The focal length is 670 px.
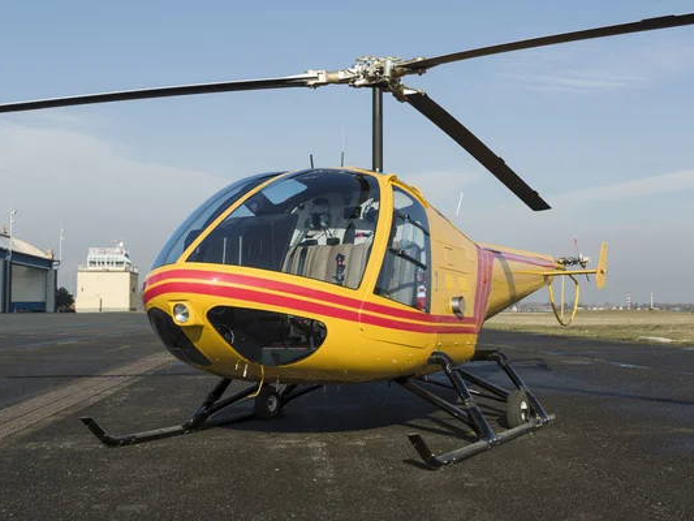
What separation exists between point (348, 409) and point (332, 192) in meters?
3.81

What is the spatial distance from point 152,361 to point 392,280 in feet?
42.2

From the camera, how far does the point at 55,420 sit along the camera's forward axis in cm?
844

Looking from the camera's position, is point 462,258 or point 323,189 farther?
point 462,258

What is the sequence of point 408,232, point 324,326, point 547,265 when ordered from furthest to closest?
point 547,265
point 408,232
point 324,326

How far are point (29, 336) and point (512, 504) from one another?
29.4 m

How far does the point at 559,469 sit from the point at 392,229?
8.57ft

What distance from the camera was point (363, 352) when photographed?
6138mm

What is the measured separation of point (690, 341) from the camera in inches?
1059

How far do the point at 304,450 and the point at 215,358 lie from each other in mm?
1413

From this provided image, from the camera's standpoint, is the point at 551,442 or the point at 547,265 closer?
the point at 551,442

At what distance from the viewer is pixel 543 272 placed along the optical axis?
1109 centimetres

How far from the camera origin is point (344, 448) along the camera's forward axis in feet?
21.8

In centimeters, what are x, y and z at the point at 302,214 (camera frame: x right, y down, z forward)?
(-42, -44, 641)

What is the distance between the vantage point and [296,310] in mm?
5631

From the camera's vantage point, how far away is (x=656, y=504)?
15.4 ft

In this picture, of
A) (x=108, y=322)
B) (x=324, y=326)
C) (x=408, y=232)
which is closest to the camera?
(x=324, y=326)

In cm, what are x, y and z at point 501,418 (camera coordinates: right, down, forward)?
(195, 199, 847)

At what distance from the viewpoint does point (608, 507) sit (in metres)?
4.64

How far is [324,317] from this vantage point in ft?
18.9

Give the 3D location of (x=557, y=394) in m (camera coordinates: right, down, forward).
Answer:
(3.50, 2.21, 11.17)

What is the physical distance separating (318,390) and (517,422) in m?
4.09
